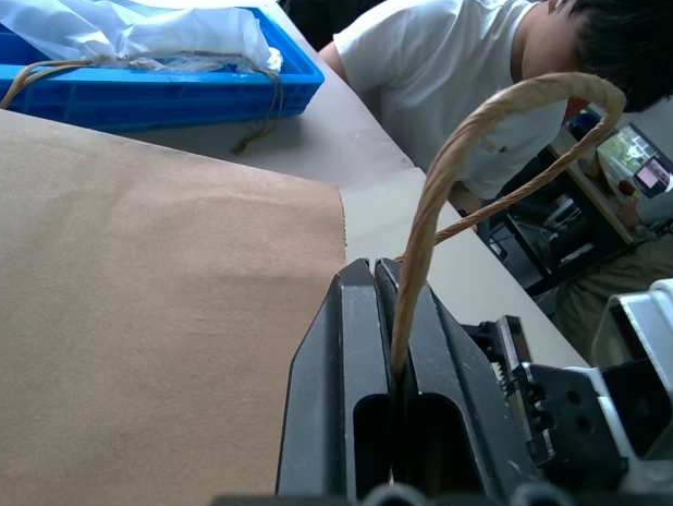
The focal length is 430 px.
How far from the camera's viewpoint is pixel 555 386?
6.62 inches

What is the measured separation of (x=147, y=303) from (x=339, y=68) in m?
0.701

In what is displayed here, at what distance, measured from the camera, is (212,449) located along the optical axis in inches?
5.44

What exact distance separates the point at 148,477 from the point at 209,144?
33.2cm

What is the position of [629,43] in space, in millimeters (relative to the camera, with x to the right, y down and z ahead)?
(378, -271, 543)

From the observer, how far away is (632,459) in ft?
0.520

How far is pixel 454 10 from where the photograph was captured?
28.35 inches

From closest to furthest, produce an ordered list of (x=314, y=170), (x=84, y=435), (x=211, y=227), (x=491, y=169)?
1. (x=84, y=435)
2. (x=211, y=227)
3. (x=314, y=170)
4. (x=491, y=169)

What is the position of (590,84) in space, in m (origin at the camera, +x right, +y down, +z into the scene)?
(0.039, -0.026, 0.066)

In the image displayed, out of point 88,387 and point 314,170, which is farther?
point 314,170

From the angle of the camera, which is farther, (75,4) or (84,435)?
(75,4)

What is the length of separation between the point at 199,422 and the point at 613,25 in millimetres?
674

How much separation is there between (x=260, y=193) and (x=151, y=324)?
78 mm

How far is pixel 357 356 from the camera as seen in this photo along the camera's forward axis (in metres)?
0.064

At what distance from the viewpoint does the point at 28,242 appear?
0.146 meters

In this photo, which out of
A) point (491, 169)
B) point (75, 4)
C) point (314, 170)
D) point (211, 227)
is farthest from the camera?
point (491, 169)

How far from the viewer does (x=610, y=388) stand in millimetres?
171

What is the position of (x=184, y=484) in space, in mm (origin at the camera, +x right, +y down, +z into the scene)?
(-46, 71, 130)

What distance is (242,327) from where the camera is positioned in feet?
0.532

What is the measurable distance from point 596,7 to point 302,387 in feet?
2.322

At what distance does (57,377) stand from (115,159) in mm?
98

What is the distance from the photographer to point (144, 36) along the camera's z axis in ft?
1.053

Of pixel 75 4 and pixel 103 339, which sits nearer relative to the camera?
pixel 103 339
